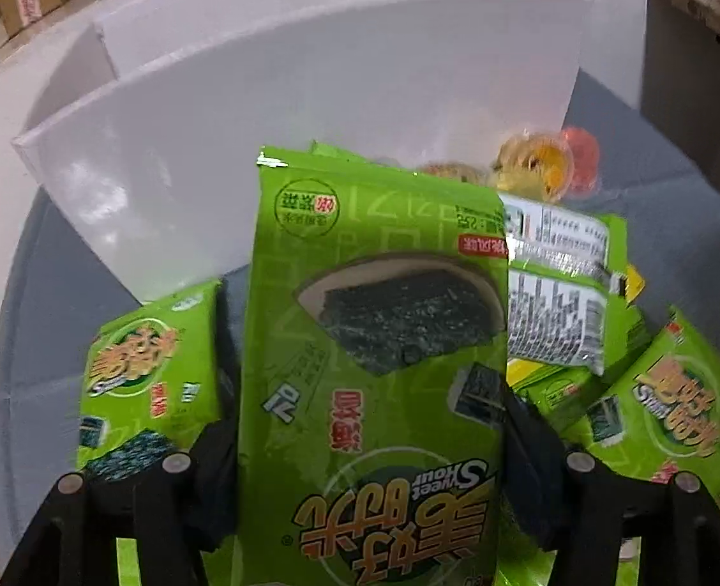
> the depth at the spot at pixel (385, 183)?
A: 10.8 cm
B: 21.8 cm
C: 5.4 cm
A
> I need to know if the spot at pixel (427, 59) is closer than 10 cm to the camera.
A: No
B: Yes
A
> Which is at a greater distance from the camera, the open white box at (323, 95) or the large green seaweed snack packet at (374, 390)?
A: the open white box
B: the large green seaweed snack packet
A
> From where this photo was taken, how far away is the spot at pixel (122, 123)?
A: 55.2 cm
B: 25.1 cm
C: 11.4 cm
C
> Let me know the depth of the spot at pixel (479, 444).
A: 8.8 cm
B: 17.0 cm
A
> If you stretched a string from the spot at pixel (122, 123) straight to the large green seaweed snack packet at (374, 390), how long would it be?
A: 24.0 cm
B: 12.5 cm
B
